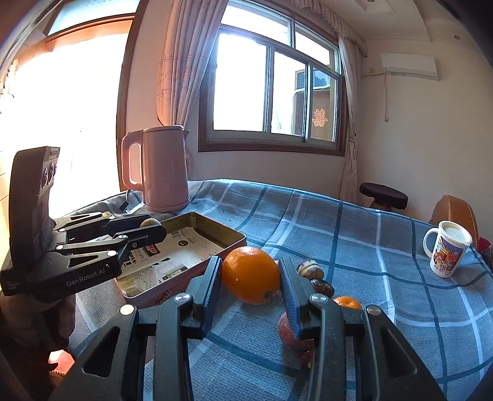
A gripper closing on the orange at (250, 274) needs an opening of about 0.04 meters.
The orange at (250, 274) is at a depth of 0.10 meters.
